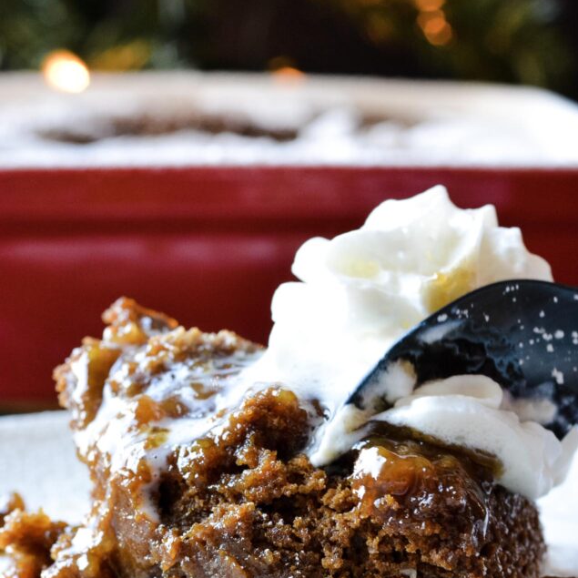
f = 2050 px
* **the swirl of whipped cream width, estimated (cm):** 5
